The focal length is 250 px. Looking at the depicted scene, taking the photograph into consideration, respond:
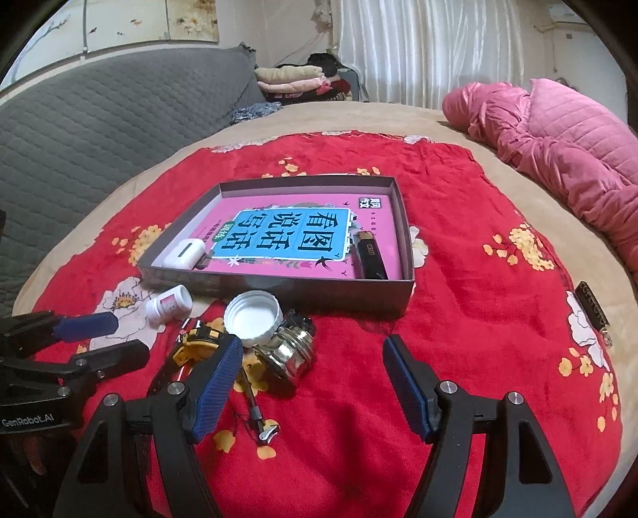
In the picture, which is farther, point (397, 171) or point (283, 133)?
point (283, 133)

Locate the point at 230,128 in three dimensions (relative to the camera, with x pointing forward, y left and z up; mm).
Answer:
(1002, 413, 707)

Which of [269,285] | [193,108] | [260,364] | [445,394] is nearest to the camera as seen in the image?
[445,394]

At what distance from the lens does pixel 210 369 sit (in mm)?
85

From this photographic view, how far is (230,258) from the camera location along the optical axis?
0.278 m

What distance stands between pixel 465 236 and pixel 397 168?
0.237m

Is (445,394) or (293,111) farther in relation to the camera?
(293,111)

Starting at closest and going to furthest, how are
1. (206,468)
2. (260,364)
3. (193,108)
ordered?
(206,468) → (260,364) → (193,108)

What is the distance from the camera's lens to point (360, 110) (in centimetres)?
108.6

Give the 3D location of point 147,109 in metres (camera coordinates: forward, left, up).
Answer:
(0.652, 0.674, 0.659)

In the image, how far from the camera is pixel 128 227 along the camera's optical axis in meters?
0.360

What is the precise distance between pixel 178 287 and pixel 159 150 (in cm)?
90.3

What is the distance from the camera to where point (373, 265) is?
0.691ft

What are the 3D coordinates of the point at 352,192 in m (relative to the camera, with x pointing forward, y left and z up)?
(0.366, -0.059, 0.126)

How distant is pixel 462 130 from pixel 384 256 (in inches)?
37.06

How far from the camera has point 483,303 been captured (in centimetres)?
20.1

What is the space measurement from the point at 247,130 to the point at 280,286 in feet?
3.095

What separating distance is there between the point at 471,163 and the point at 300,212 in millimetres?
446

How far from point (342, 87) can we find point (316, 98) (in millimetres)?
557

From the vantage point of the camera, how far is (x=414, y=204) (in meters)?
0.334

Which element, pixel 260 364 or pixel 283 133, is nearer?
pixel 260 364

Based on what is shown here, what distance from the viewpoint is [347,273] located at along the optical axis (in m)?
0.238

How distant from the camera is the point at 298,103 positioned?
59.63 inches
